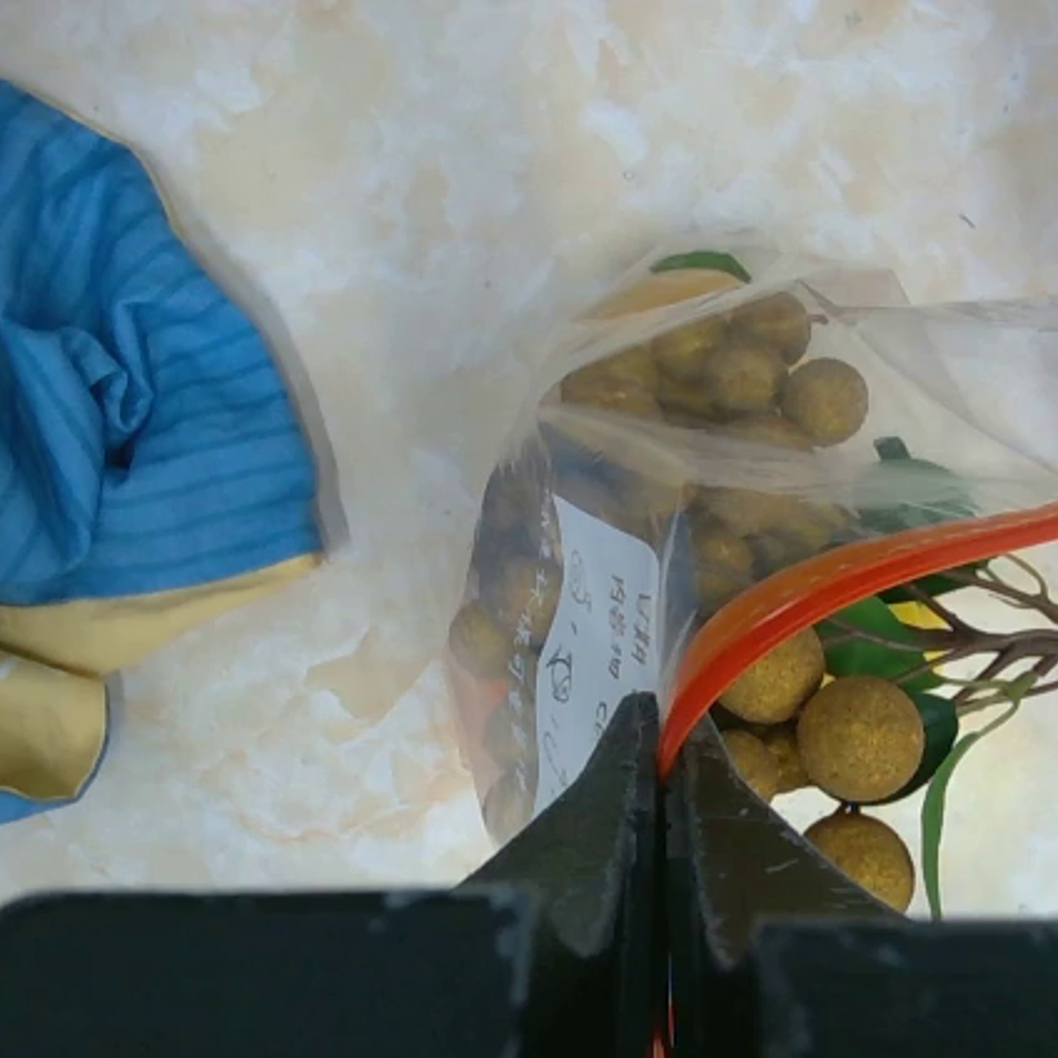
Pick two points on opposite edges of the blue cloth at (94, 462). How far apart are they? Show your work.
Actual size ≈ 20.8 cm
Edge pixels: (94, 131), (94, 777)
Size in the image = 777 - 131 = 646 px
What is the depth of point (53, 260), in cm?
30.3
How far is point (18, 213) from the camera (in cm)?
29.0
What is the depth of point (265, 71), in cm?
32.0
